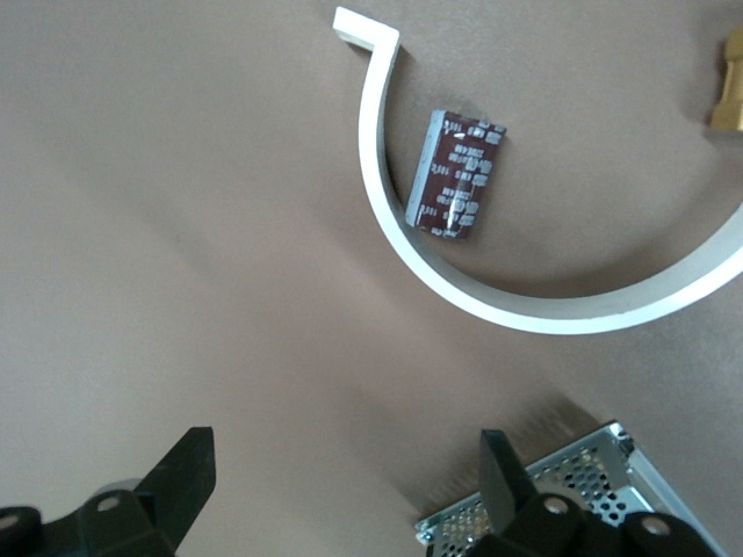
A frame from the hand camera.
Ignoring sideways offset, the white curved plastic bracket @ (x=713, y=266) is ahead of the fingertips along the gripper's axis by 0.009 meters.
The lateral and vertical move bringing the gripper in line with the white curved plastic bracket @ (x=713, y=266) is 0.137 meters right and 0.068 meters up.
